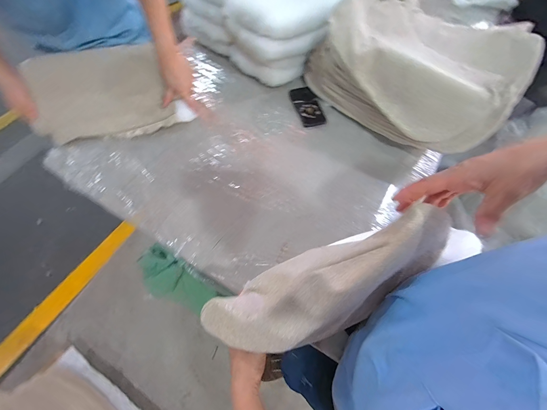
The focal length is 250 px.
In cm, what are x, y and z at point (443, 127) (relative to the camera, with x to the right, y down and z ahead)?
(42.4, -19.3, 63.6)

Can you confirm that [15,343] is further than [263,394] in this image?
Yes

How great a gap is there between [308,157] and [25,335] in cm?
166.8

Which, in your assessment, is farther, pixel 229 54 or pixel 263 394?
pixel 263 394

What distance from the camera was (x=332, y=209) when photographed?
690mm

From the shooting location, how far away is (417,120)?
0.655 meters

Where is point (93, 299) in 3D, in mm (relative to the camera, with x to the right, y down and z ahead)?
(-897, 469, 1268)

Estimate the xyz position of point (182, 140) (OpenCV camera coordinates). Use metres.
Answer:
(-0.276, -0.197, 0.776)

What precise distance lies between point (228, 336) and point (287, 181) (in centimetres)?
42.6

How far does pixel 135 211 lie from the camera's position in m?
0.658

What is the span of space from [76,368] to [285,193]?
1.161 m

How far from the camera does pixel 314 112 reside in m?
0.832

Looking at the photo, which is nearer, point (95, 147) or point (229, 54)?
point (95, 147)

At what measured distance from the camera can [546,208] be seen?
2.980ft

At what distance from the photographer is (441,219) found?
377 mm

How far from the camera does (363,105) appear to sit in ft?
2.492

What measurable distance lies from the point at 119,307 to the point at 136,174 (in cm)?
90.5

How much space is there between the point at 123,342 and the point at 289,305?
4.130 ft

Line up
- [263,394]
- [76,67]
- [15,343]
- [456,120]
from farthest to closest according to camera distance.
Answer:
[15,343]
[263,394]
[76,67]
[456,120]

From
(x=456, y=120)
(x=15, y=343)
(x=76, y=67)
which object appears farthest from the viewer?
(x=15, y=343)

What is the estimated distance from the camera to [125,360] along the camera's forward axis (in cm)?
119.2

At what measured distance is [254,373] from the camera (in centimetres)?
44.0

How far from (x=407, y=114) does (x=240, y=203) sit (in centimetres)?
49.4
